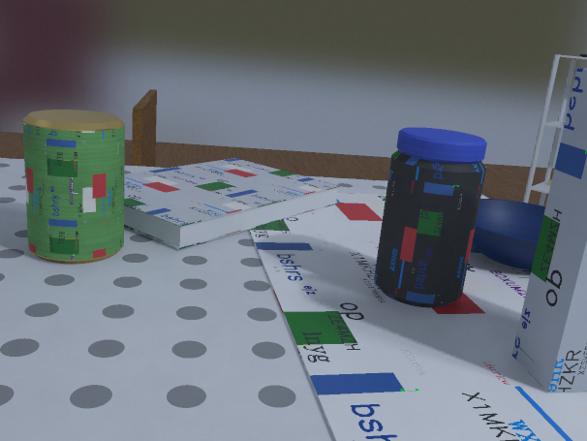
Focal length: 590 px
Question: Does the can @ (74, 184) sit beyond the 35 cm mark from the camera? True or false?
Answer: true

Question: Any idea how far the can @ (74, 184) is from the book @ (217, 200)? Give it in cm. Digits only.
Answer: 16.9

Question: I'd like the distance from the camera to the book @ (217, 200). Give it in cm. Digits only.
Answer: 58.6

Question: Where along the depth axis is the jar @ (430, 215), counting from the camera? Give it in cm. Digits only.
Answer: 41.5

